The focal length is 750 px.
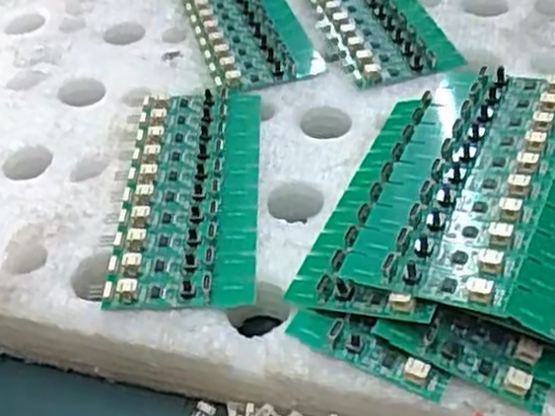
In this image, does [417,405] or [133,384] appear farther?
[133,384]

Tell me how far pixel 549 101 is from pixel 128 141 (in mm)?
200

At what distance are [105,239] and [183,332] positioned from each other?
6.3cm

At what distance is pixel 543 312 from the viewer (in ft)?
0.85

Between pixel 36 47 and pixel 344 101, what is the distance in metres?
0.20

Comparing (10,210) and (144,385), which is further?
(10,210)

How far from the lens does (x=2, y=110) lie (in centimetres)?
40.6

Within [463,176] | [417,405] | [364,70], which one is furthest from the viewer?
[364,70]

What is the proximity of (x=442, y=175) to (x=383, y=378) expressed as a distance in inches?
3.43

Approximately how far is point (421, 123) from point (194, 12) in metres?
0.18

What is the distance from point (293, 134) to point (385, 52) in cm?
8.5

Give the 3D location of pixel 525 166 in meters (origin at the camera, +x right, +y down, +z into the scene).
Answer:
(0.100, -0.017, 0.305)

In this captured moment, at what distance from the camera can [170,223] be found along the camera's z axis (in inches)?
13.24

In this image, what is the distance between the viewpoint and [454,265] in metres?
0.28

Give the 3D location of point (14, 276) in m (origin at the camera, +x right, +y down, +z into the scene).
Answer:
(-0.113, 0.030, 0.321)

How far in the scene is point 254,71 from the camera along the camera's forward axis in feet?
1.37

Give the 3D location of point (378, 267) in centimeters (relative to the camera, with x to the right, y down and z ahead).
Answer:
(3.7, 2.2, 28.2)

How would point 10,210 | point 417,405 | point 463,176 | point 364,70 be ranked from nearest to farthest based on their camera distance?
point 417,405 → point 463,176 → point 10,210 → point 364,70

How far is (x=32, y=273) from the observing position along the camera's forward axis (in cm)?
32.2

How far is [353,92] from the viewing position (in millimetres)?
399

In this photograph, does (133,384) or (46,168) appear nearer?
(133,384)

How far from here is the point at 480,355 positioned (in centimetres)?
27.6

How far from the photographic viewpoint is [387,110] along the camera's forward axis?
383 millimetres
